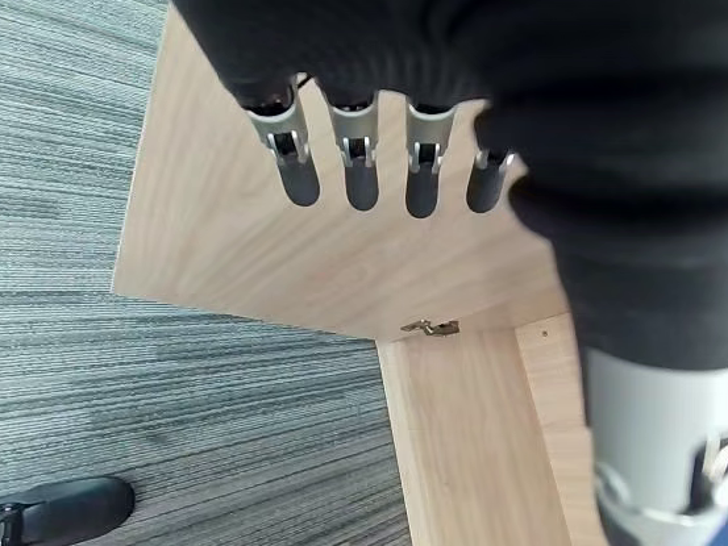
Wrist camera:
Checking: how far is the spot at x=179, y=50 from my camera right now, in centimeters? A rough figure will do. The depth is 22 centimeters.
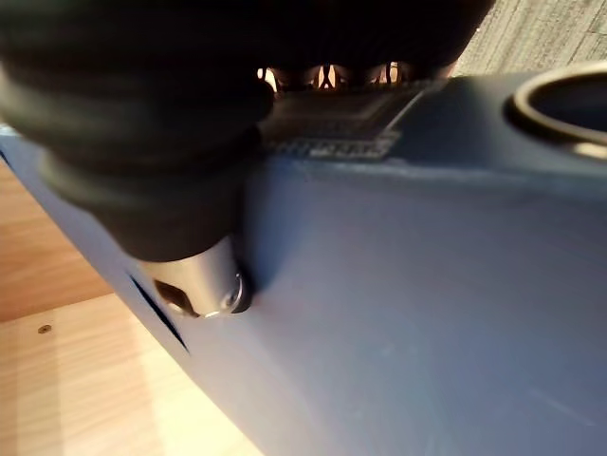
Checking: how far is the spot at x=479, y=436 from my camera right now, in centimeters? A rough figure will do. The depth is 7 centimeters.
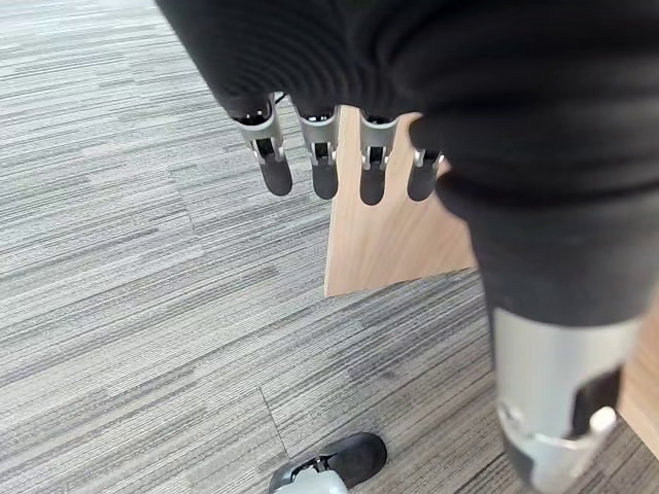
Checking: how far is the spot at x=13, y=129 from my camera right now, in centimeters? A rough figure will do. The depth is 80 centimeters.
